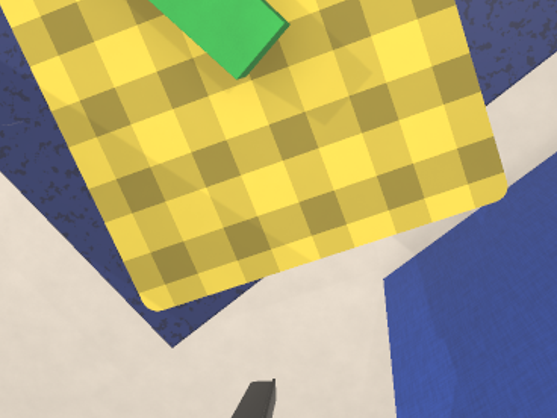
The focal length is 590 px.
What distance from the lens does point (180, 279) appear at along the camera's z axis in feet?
1.476

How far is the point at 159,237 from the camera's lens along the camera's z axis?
17.43 inches

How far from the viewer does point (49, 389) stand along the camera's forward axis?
142.3 cm

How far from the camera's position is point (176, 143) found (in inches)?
16.59

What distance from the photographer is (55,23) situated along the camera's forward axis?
0.410 metres

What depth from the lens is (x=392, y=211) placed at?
414 mm

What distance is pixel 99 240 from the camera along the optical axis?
17.72 inches

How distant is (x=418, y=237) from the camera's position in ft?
3.958
